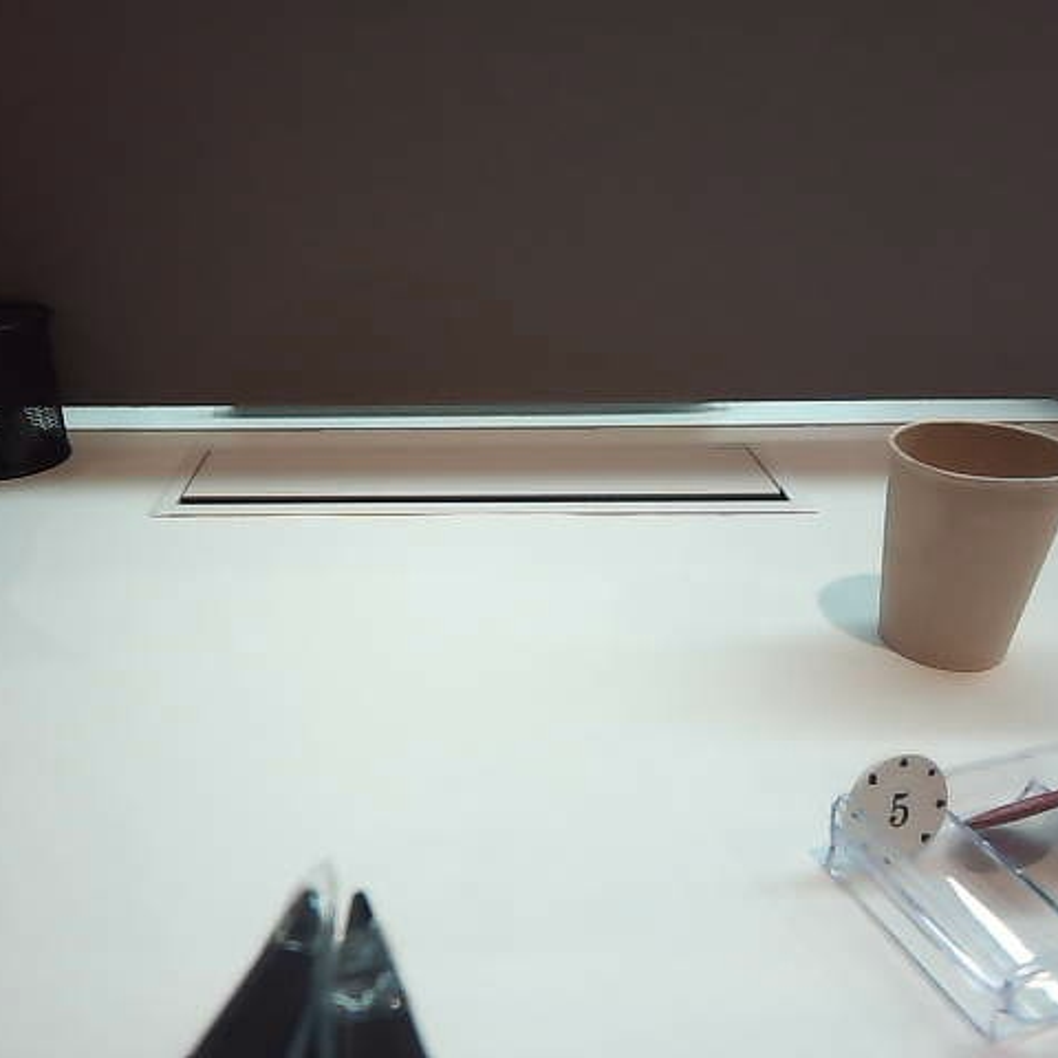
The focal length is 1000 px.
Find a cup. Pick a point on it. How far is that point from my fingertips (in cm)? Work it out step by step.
Where the fingertips would meet: pixel (328, 932), depth ≈ 9.5 cm
Cup: pixel (977, 490), depth ≈ 39.4 cm
Ahead = object depth − fingertip depth = 39.4 − 9.5 = 29.9 cm
Right of the fingertips ≈ 22.5 cm
Down from the fingertips ≈ -5.4 cm
Straight-line distance = √(ahead² + right² + down²) = √(29.9² + 22.5² + (-5.4)²) = 37.8 cm
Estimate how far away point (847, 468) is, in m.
0.652
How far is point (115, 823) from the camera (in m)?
0.357
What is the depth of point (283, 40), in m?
0.609
